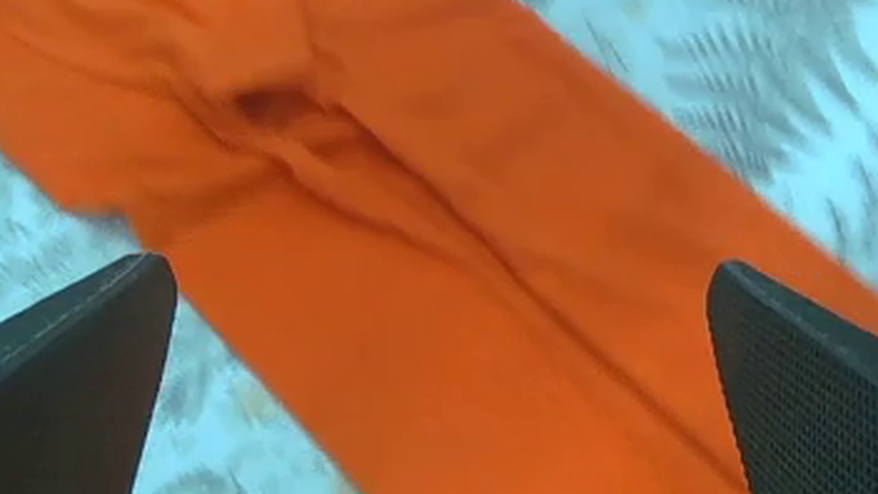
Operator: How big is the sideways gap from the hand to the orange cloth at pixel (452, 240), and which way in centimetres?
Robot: 0.5 centimeters right.
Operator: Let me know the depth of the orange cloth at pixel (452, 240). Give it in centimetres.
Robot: Around 44.5 centimeters.
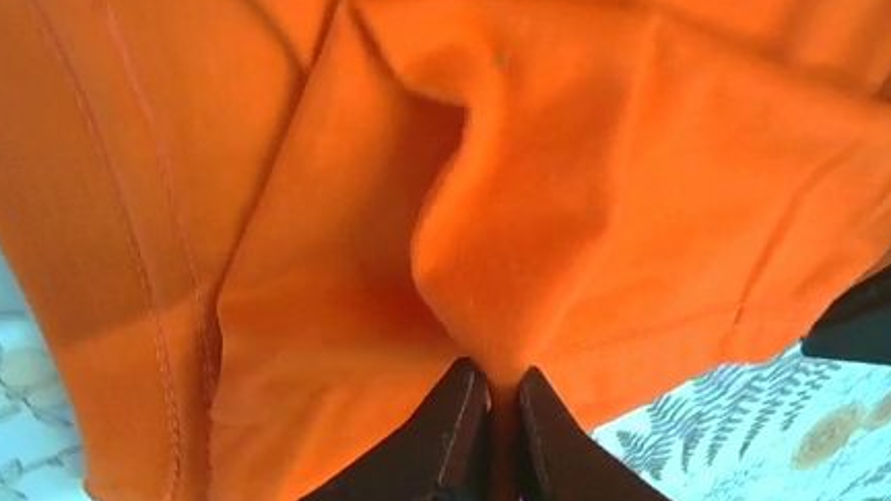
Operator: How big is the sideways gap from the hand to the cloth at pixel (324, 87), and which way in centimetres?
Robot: 2.9 centimeters left.
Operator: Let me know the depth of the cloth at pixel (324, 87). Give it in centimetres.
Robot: Around 13.7 centimeters.
